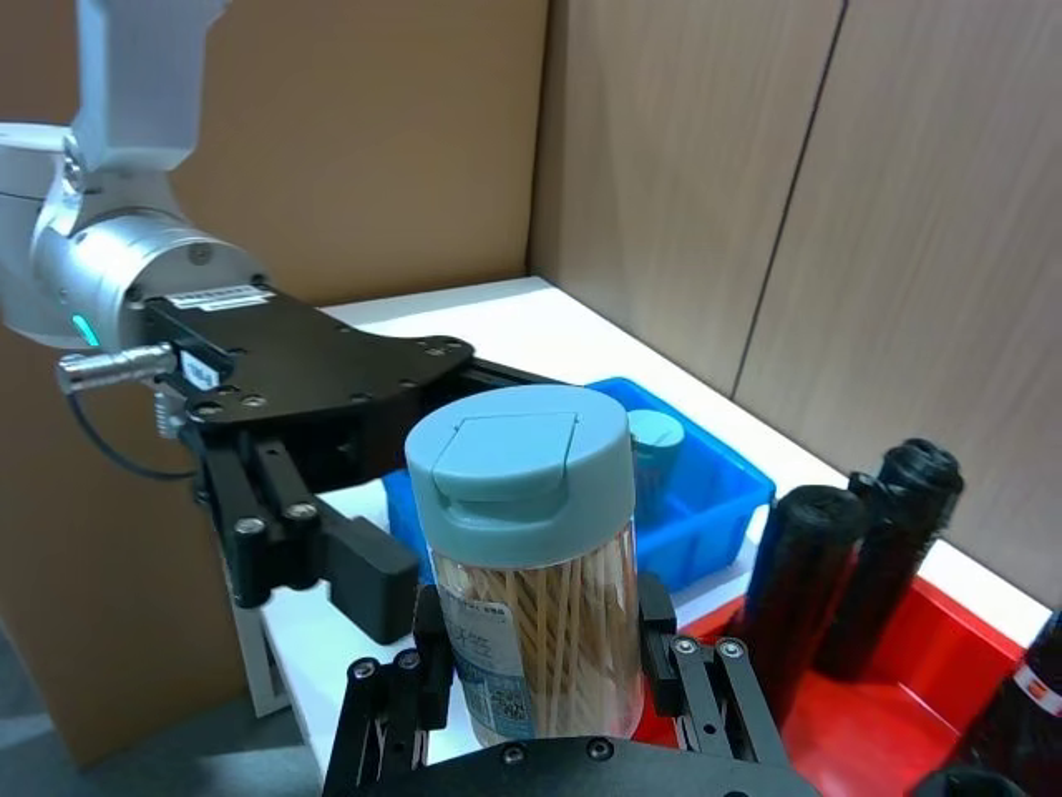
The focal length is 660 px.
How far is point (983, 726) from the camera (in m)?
0.33
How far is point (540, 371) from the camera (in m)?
0.71
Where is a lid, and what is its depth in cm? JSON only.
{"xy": [521, 472], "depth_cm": 11.6}
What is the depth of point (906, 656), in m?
0.40
